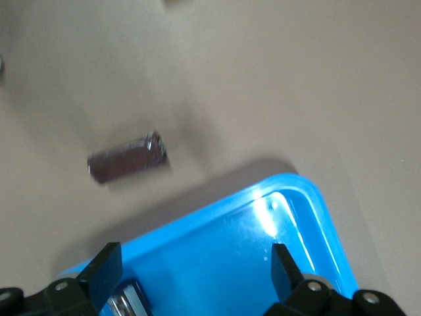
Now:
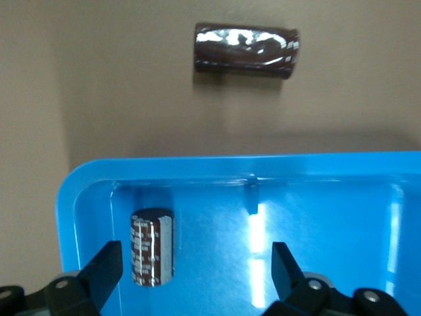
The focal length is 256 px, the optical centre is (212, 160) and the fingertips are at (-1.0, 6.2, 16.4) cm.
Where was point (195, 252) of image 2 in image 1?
[170, 296]
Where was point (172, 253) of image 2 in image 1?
[146, 309]
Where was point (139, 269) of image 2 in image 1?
out of view
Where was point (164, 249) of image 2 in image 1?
[136, 310]
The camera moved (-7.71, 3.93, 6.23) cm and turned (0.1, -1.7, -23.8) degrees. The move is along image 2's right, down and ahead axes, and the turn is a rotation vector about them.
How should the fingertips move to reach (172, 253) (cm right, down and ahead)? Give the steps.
Match in image 1: (146, 309)
Lens distortion: small
With the camera's turn undone = (146, 309) rotated by (-0.1, 1.7, 23.8) degrees = (100, 271)
Shift in x = 100 - 172 = -72 px
Pixels from centre = 100 - 212 = -112 px
Depth = (focal length × move right - pixels from centre × move ahead) / shift = (256 × (-7.71) - (-112) × 6.23) / (-72) = (-1973.76 - (-697.76)) / (-72) = -1276 / (-72) = 17.7 cm
Right of the camera = (x - centre x) × depth / focal length = (172 - 212) × 17.7 / 256 = -2.8 cm
Down from the camera = (y - centre y) × depth / focal length = (253 - 160) × 17.7 / 256 = 6.4 cm
From the fingertips = (right, down, depth) - fingertips = (-2.8, 6.4, 17.7) - (-1.0, 6.2, 16.4) = (-1.8, 0.2, 1.3) cm
If I closed now, would that point be between the fingertips? maybe
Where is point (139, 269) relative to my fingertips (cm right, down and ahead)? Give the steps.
Match in image 1: out of view, so can't triangulate
Depth by eye ≈ 16.8 cm
Right of the camera = (x - centre x) × depth / focal length = (139 - 212) × 16.8 / 256 = -4.8 cm
Down from the camera = (y - centre y) × depth / focal length = (269 - 160) × 16.8 / 256 = 7.2 cm
From the fingertips = (right, down, depth) - fingertips = (-4.8, 7.2, 16.8) - (-1.0, 6.2, 16.4) = (-3.8, 1.0, 0.4) cm
If I closed now, would that point be between the fingertips? maybe
